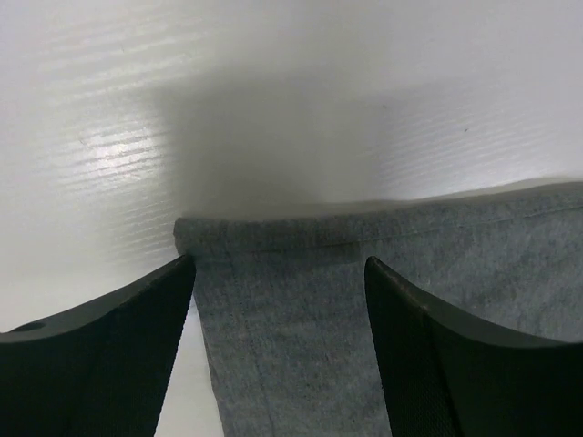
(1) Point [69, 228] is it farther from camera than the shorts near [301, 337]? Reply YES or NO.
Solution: NO
